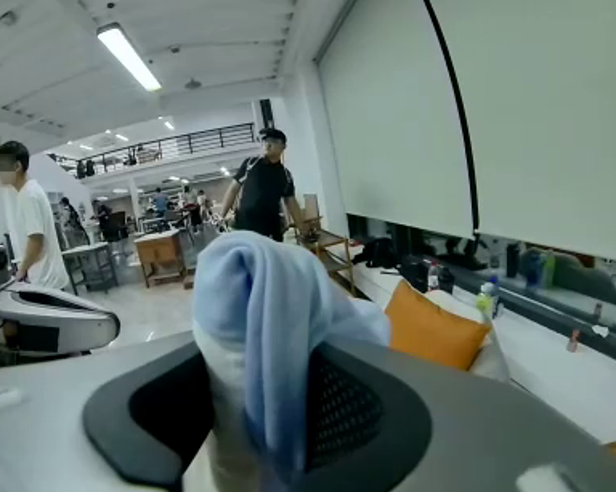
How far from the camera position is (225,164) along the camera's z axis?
4.441 metres

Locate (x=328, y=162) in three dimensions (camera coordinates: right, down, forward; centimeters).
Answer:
(24.5, -94.4, 269.9)

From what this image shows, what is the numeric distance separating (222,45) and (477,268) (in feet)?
10.739

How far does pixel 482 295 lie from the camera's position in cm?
103.9

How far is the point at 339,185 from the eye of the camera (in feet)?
9.091

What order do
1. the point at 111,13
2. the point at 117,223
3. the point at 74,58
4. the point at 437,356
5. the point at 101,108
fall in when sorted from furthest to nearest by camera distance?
the point at 117,223 > the point at 101,108 > the point at 74,58 > the point at 111,13 > the point at 437,356

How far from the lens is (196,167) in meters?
4.303

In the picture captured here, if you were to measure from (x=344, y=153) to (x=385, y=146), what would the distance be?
0.775 metres

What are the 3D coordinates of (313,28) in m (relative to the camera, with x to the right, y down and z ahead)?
(0.137, -2.083, 1.847)

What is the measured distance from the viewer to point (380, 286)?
1.931m

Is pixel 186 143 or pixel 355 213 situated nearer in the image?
pixel 355 213

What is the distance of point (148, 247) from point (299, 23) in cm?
347.8

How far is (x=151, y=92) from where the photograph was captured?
2588 mm

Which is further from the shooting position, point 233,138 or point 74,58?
point 233,138

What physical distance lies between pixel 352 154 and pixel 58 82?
3.450 m

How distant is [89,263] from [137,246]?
1.125 m

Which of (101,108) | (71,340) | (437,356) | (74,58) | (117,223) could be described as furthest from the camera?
(117,223)

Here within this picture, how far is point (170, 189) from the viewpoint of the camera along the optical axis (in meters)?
4.256

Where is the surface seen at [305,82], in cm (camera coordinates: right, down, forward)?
(2.7, -188.1, 247.5)

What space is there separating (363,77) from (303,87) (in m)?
1.031

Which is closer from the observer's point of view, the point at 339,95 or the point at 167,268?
the point at 339,95

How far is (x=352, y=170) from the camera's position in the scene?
2.376m

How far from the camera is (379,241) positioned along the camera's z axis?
2216 mm
